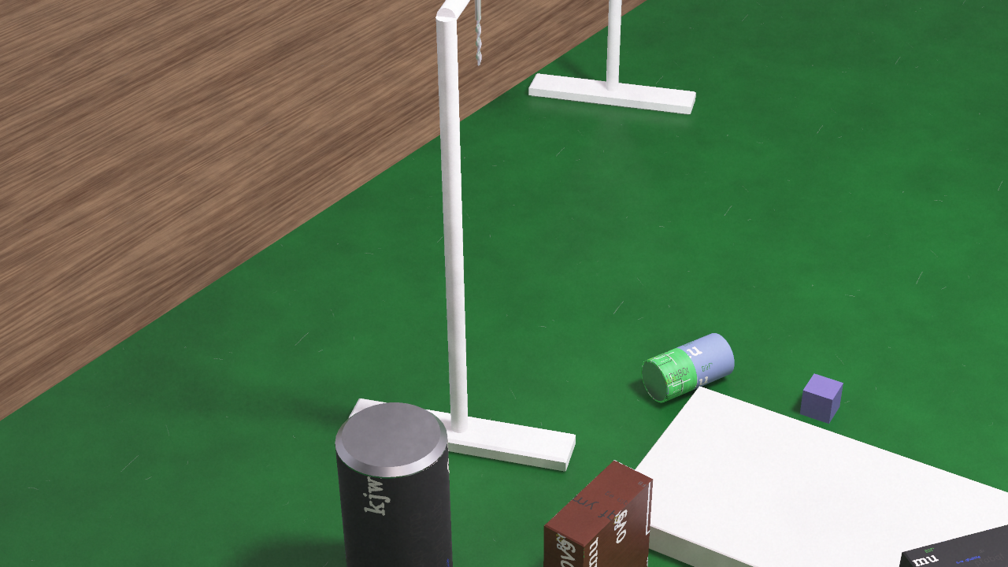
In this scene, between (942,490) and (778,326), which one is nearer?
(942,490)

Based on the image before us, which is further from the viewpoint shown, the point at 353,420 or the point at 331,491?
the point at 331,491

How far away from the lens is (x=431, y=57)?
9.592ft

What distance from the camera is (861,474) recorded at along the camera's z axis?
39.44 inches

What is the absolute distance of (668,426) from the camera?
1.044m

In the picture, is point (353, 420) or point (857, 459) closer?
point (353, 420)

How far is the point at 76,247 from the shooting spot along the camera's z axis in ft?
7.833

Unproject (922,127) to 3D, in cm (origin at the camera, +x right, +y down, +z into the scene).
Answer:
(39.6, -14.7, 142.9)

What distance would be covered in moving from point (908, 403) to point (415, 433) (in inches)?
15.89

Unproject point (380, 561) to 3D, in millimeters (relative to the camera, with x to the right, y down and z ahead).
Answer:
(-73, 166, 901)

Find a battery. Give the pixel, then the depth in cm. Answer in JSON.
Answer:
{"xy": [687, 367], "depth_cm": 108.6}

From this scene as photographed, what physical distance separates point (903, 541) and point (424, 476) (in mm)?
312

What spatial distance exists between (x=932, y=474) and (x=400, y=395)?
377 mm

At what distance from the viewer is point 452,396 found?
3.403 feet

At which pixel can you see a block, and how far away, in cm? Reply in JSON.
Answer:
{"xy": [821, 398], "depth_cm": 106.9}

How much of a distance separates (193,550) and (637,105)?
2.224 ft

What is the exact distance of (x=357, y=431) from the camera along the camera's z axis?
2.911 ft

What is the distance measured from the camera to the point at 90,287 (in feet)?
7.534

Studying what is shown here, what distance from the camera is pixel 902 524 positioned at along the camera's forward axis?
3.158 feet
